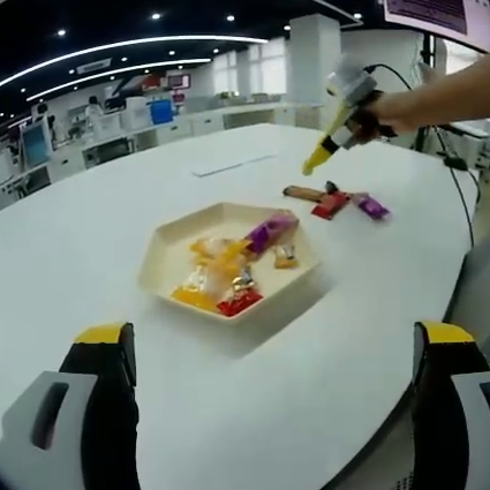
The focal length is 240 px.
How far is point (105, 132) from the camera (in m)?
1.853
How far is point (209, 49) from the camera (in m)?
5.405
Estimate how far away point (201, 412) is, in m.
0.142
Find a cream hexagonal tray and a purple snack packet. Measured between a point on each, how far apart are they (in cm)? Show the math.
Cream hexagonal tray: at (168, 265), depth ≈ 29.0 cm
Purple snack packet: at (269, 231), depth ≈ 31.6 cm
Difference in the image plane ≈ 13.5 cm
Depth difference = 31.6 − 29.0 = 2.6 cm
Total distance = √(difference in the image plane² + depth difference²) = √(13.5² + 2.6²) = 13.7 cm
